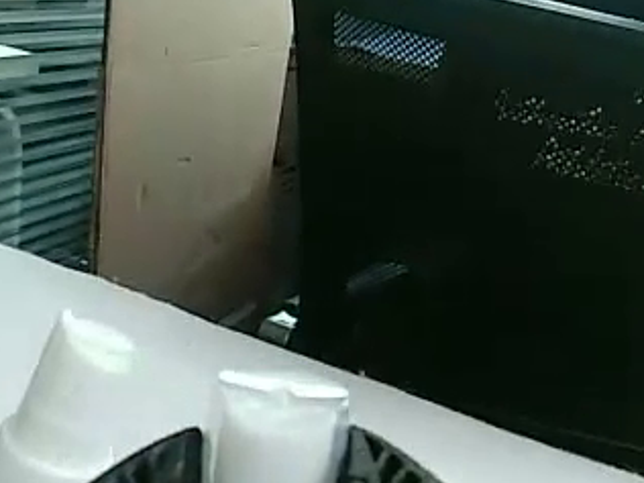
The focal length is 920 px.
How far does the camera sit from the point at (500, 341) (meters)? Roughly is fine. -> About 0.65 meters.
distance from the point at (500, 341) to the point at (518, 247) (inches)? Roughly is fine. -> About 3 inches, straight-line.
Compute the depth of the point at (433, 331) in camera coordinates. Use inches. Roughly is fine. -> Roughly 26 inches.
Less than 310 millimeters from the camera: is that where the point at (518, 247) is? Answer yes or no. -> No
